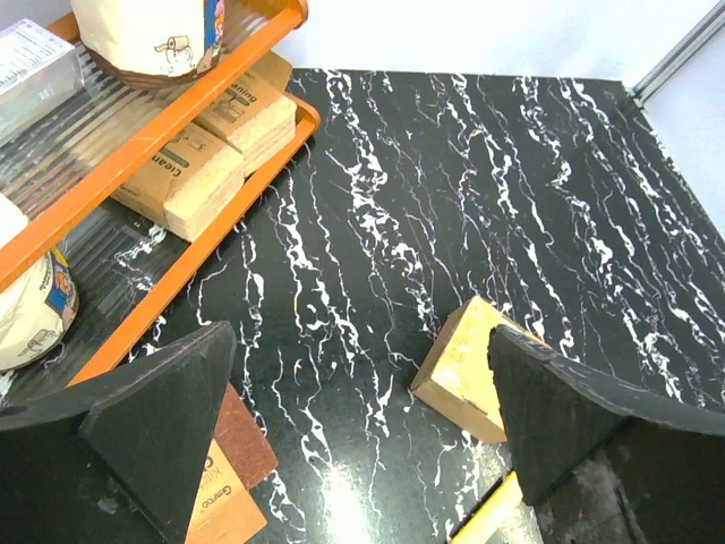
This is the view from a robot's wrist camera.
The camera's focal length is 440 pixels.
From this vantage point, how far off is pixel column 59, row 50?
Approx. 0.324 m
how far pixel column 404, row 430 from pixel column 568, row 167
Approx. 0.506 m
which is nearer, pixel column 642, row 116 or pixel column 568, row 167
Pixel column 568, row 167
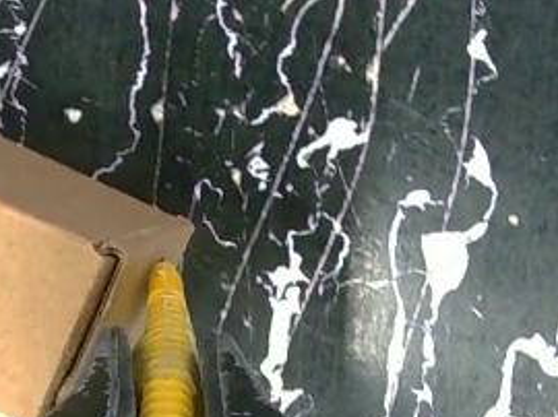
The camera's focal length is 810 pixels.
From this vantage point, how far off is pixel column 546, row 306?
Approx. 0.249 m
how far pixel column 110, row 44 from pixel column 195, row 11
Approx. 0.028 m
